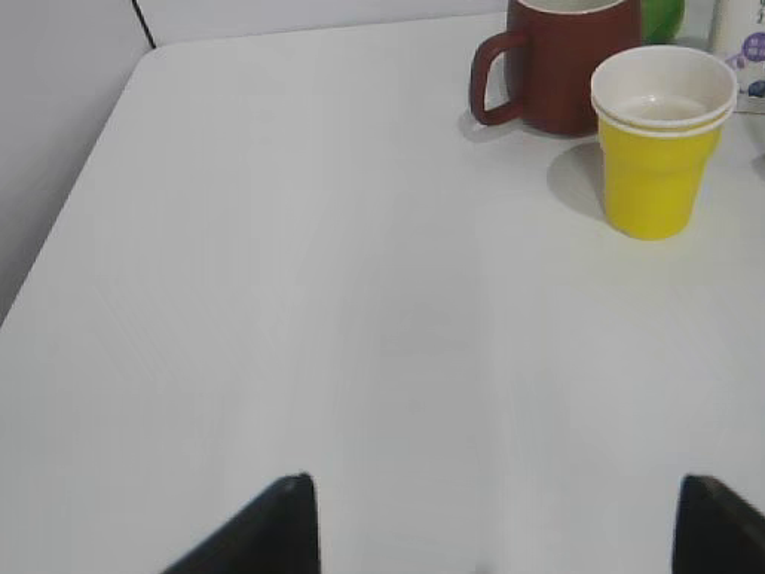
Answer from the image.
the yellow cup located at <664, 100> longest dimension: 100 mm
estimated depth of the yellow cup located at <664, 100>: 402 mm
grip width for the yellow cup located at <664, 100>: 56 mm
